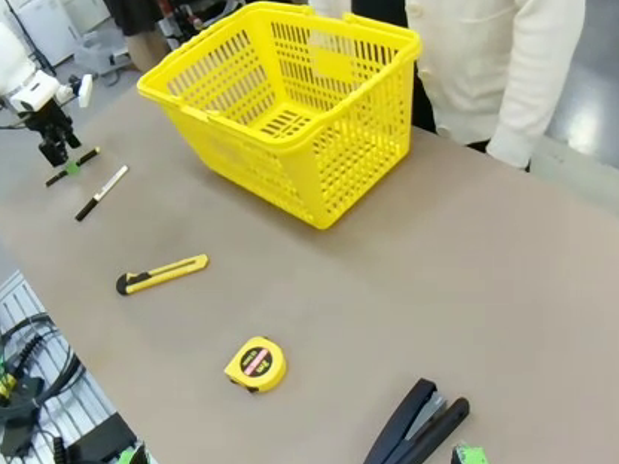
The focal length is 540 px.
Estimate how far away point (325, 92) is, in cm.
81.7
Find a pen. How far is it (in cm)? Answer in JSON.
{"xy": [94, 201], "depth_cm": 91.2}
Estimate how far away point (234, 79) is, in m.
0.835
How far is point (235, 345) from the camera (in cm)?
65.4
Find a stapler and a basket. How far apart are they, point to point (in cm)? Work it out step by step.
Stapler: pixel (421, 421), depth ≈ 51.1 cm
Basket: pixel (289, 97), depth ≈ 88.9 cm
Gap in the image plane ≈ 48.1 cm
Depth gap = 88.9 - 51.1 = 37.8 cm
Straight-line distance = sqrt(gap in the image plane^2 + depth gap^2) = sqrt(48.1^2 + 37.8^2) = 61.2 cm
